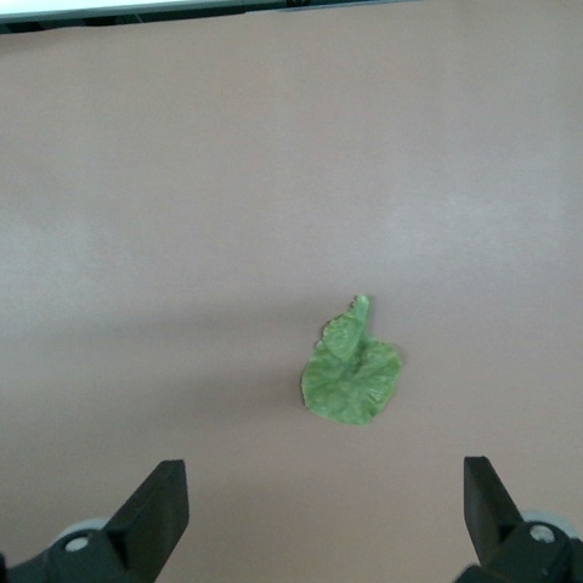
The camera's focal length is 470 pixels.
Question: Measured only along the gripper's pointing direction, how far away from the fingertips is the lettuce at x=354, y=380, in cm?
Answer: 36.5

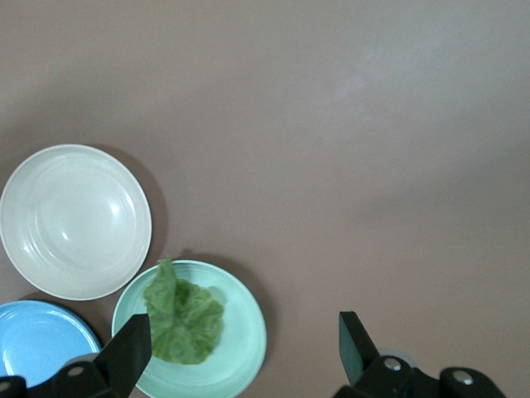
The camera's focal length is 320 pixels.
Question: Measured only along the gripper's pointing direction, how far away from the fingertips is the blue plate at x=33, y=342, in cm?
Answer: 26.2

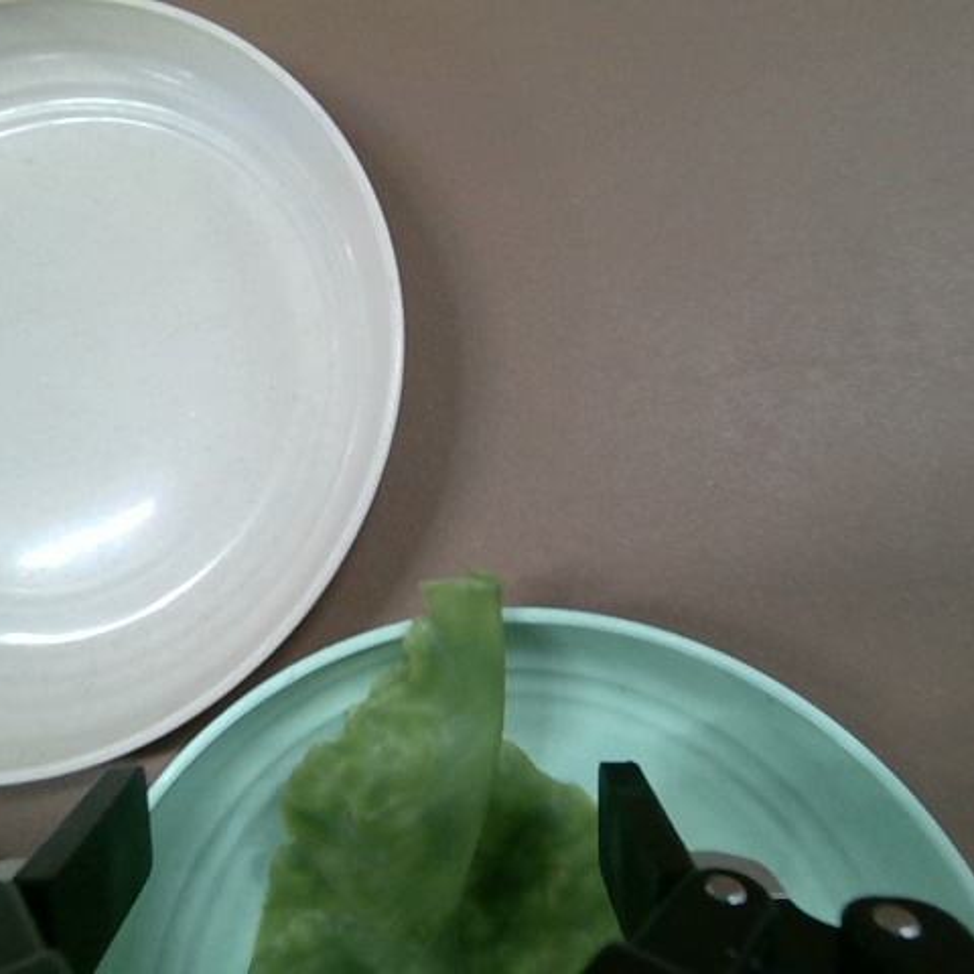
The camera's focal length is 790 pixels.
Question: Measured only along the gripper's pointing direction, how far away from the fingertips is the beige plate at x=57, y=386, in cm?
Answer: 5.5

